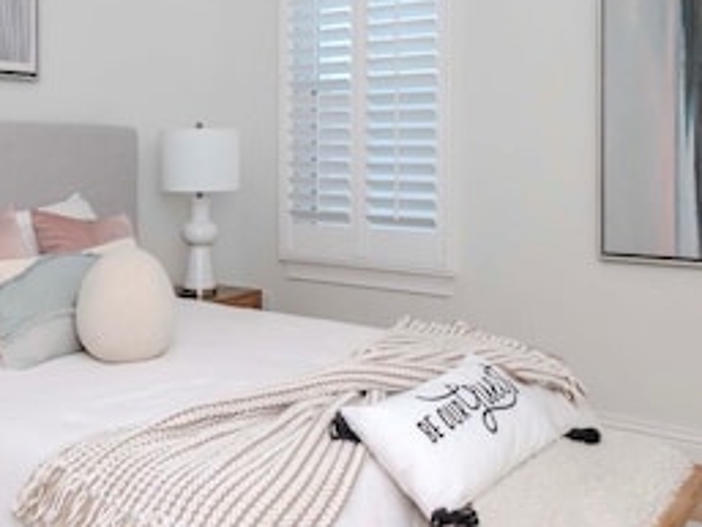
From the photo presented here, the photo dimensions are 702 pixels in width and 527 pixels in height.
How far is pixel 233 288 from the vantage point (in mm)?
4265

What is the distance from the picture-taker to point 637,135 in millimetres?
3332

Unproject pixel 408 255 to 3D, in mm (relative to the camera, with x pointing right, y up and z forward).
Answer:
(241, 50, 3900)

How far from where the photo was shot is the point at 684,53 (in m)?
3.20

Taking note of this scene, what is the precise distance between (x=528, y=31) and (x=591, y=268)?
0.97 m

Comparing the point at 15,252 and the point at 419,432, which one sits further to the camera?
the point at 15,252

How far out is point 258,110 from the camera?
4.28 m

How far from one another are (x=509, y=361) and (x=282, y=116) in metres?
2.23

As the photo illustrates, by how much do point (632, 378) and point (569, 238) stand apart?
565 mm

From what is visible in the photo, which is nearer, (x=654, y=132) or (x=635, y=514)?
(x=635, y=514)

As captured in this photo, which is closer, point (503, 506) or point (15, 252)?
point (503, 506)

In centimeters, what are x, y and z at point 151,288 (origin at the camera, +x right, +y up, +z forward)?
(-54, -6, 240)

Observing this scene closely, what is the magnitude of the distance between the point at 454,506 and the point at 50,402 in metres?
0.93

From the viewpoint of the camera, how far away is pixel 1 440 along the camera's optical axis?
1811mm

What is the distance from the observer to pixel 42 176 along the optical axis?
3.31m

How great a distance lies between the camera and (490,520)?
5.58 ft

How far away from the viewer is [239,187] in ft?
13.3

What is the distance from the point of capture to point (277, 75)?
13.7 ft

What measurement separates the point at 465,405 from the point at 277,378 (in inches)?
19.8

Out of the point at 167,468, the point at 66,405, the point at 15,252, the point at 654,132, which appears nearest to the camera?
the point at 167,468

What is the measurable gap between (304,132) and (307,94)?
0.18 m

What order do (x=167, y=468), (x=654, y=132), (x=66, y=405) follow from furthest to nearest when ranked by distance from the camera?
(x=654, y=132) → (x=66, y=405) → (x=167, y=468)

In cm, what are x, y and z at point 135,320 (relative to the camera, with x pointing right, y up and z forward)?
(-57, -14, 235)
